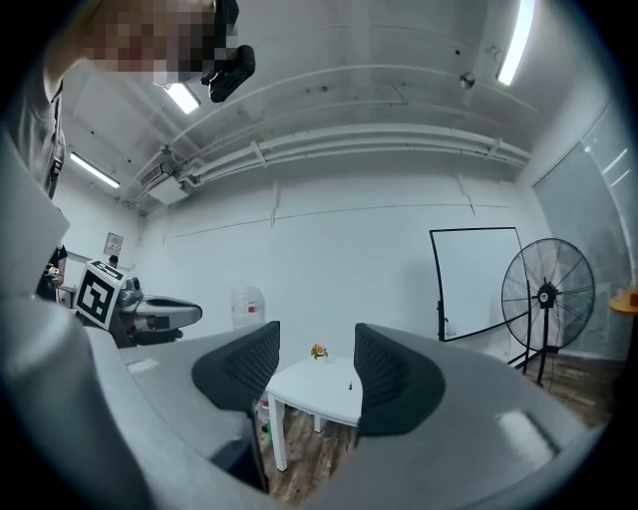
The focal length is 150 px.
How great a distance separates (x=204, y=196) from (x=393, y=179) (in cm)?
311.8

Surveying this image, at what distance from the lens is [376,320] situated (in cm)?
124.6

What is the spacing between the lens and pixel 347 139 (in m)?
1.34

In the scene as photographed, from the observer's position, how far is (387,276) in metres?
1.33

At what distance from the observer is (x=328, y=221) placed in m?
1.62

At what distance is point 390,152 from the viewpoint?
1.75 metres

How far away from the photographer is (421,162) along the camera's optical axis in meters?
1.61

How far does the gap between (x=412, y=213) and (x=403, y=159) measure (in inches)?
34.06

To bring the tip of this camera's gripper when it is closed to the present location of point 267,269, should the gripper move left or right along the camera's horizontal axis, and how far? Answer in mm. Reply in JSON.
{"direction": "left", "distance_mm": 557}

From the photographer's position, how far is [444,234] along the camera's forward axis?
1.03 m

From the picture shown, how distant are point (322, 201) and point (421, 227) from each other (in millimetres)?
1127

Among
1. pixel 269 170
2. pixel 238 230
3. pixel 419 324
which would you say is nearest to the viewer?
pixel 419 324

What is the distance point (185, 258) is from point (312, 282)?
7.156 feet

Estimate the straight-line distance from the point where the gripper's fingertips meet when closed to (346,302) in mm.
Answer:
1337

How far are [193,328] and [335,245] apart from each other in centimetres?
223.7

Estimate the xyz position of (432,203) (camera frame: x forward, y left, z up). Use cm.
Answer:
(142.4, -128.1, 55.3)

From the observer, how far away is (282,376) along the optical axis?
71.9cm

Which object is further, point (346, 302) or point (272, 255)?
point (272, 255)

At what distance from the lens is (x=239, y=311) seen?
1.31 metres

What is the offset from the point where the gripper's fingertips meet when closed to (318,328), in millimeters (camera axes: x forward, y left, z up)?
(1229, -6, -662)

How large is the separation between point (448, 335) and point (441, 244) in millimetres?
701

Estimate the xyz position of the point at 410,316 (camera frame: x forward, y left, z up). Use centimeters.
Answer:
(118.5, -83.0, -57.8)

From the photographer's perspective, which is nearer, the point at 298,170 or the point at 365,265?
the point at 365,265

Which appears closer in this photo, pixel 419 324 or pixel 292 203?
pixel 419 324

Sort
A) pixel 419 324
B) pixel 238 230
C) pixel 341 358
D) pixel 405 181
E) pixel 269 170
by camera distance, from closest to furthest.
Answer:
1. pixel 341 358
2. pixel 419 324
3. pixel 405 181
4. pixel 238 230
5. pixel 269 170

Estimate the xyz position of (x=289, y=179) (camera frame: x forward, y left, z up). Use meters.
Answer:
(1.942, 0.400, 1.006)

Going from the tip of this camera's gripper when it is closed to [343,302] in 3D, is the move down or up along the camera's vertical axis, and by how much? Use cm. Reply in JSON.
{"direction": "down", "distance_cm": 41.1}
